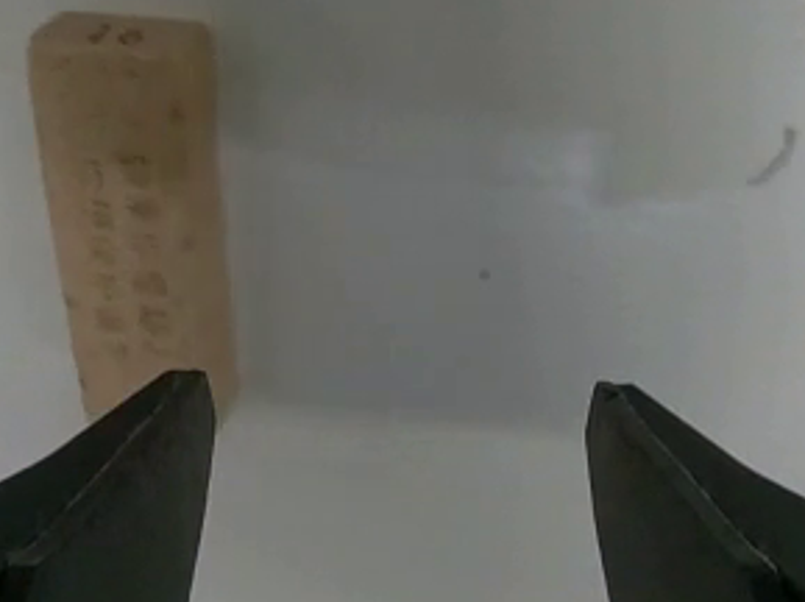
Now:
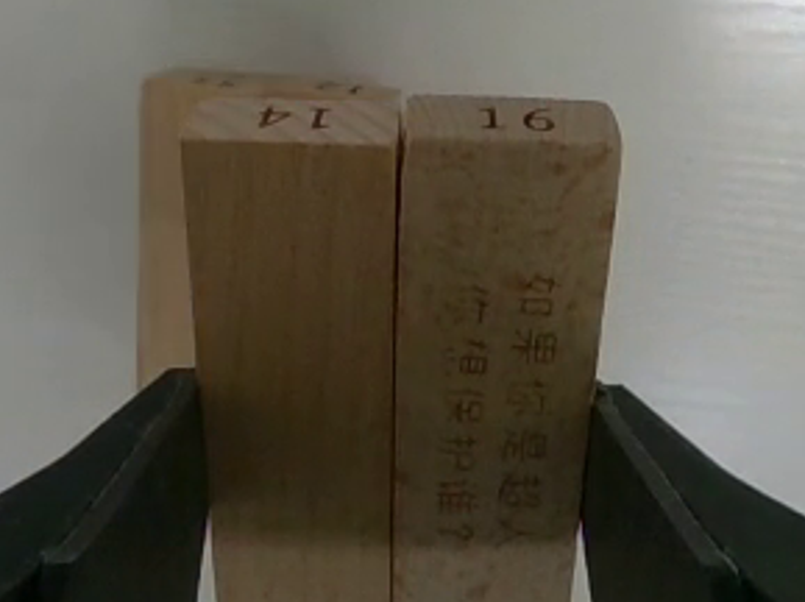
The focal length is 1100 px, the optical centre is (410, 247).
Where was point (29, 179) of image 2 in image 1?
out of view
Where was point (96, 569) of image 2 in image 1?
on the gripper
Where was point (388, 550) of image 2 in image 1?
out of view
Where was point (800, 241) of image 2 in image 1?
out of view
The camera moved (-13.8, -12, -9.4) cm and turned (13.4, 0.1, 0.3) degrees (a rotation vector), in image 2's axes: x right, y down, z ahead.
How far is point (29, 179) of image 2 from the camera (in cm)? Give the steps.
Match in image 1: out of view, so can't triangulate
Estimated depth ≈ 25.4 cm
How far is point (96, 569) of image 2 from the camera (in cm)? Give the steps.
Match in image 1: it moves with the camera, so can't triangulate
Estimated depth ≈ 8.9 cm
